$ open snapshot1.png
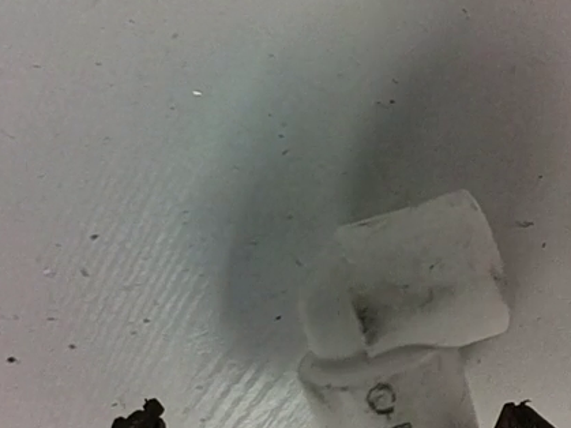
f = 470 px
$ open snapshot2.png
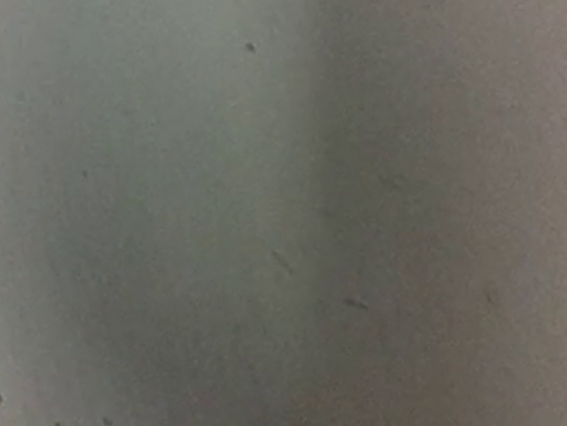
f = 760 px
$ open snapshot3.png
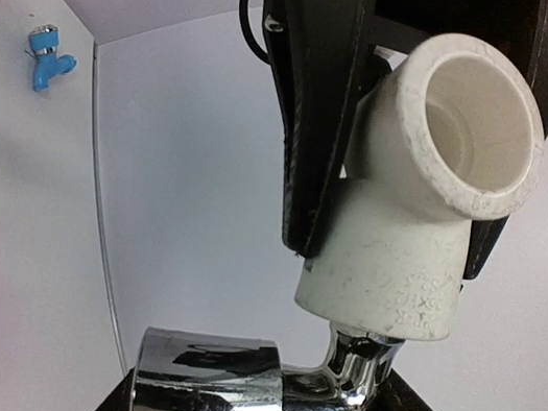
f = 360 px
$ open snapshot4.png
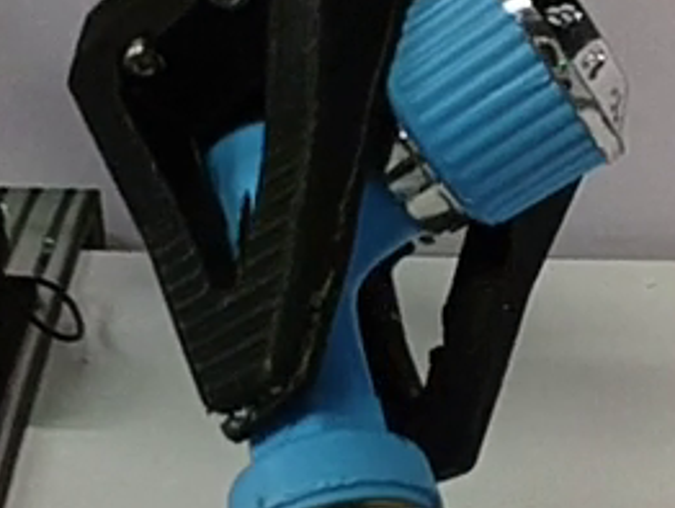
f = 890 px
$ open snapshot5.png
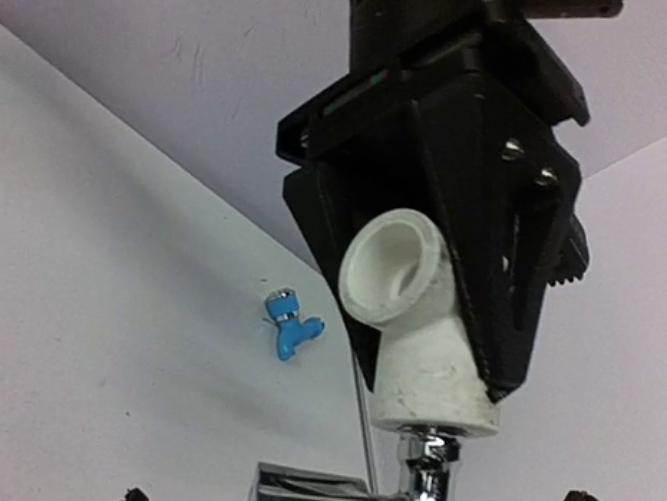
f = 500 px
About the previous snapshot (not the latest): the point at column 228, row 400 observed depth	11.1 centimeters
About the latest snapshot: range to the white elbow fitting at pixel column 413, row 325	12.7 centimeters
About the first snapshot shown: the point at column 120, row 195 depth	13.2 centimeters
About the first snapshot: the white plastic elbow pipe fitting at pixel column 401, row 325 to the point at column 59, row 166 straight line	10.9 centimeters
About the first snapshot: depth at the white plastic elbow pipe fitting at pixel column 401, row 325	9.9 centimeters
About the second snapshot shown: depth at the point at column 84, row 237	12.6 centimeters
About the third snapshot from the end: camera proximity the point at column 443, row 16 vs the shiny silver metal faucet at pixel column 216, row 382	the shiny silver metal faucet at pixel column 216, row 382
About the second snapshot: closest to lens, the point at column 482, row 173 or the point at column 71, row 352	the point at column 482, row 173
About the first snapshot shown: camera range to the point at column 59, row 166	13.5 centimeters
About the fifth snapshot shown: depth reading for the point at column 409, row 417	12.2 centimeters
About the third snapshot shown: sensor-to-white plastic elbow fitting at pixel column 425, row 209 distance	5.9 centimeters
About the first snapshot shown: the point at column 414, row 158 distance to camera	11.5 centimeters
